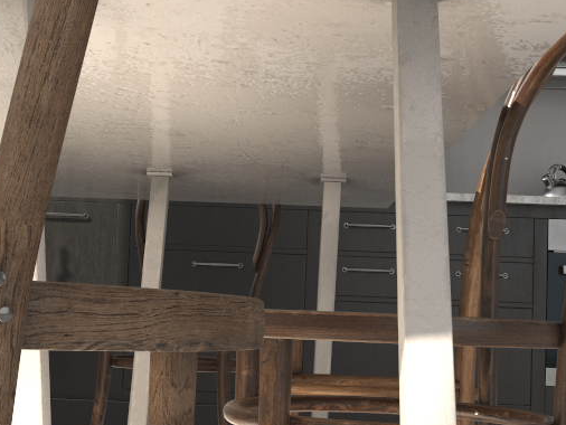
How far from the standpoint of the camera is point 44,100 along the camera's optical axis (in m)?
0.38

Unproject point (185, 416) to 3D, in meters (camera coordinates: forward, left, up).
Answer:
(0.69, 0.07, -0.14)

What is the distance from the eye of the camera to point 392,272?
3729 mm

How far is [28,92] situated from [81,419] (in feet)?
11.3

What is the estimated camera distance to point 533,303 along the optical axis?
374 cm

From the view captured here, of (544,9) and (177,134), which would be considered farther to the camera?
(177,134)

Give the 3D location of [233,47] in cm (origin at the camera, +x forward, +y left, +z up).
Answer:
(115, 6, 19)

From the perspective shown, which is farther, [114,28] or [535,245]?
[535,245]

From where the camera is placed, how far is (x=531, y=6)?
3.19 ft

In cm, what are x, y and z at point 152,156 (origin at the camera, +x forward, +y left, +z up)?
(192, 25, 11)

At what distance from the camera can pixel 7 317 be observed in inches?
14.9

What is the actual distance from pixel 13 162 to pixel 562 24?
771 millimetres

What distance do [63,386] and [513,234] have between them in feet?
5.88

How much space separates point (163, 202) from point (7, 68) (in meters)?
1.18

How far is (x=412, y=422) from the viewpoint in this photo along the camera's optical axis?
0.73 m

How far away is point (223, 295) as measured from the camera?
503 mm

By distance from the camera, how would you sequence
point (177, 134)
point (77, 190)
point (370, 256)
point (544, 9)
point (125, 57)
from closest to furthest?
point (544, 9) → point (125, 57) → point (177, 134) → point (77, 190) → point (370, 256)

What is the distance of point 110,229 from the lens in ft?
12.3

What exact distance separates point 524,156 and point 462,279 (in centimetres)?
263

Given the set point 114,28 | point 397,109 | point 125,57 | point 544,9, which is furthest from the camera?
point 125,57

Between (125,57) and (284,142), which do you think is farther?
(284,142)

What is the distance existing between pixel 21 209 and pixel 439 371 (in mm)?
444

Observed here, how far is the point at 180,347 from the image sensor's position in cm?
47
